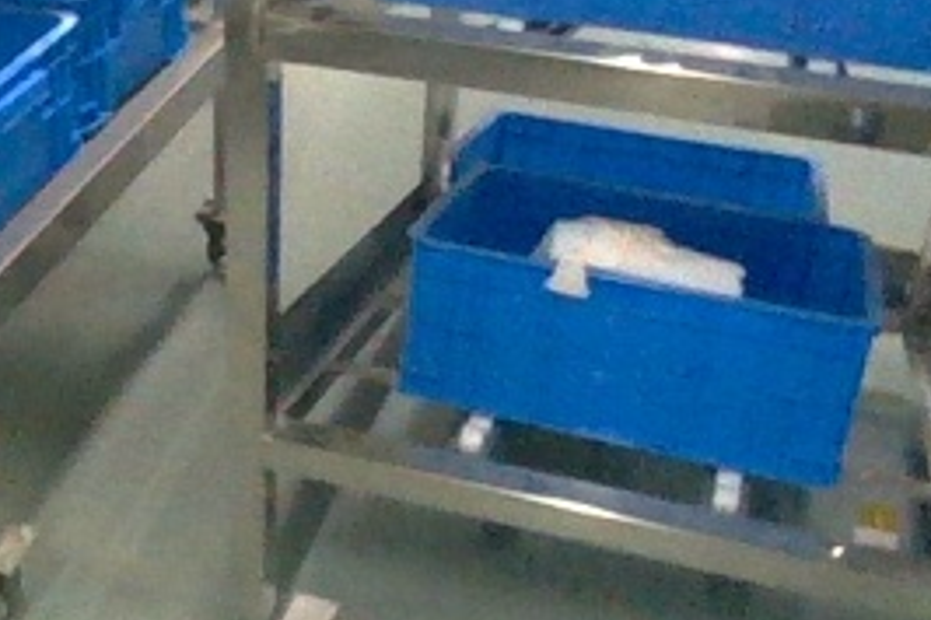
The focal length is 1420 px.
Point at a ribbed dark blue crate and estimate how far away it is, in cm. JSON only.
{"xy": [743, 387], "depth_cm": 127.4}
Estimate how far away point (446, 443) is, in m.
1.454
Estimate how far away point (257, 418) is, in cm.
132.6
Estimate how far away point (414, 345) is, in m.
1.380
